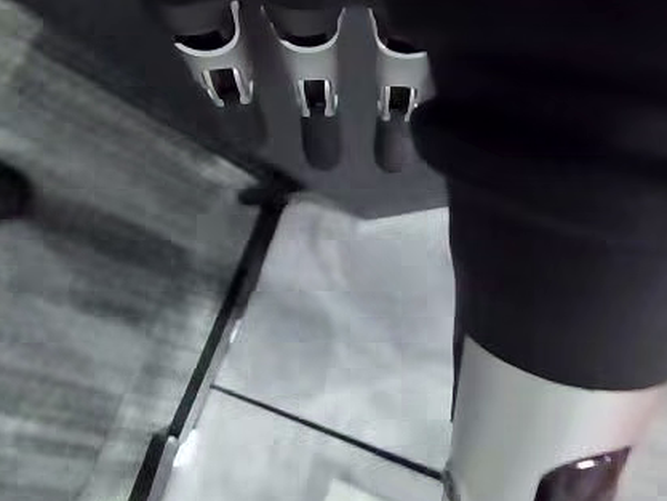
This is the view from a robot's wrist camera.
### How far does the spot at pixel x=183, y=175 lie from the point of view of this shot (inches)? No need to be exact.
roughly 27 inches

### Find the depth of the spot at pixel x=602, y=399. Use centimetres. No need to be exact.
roughly 6 centimetres

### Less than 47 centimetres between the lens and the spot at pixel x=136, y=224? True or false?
false

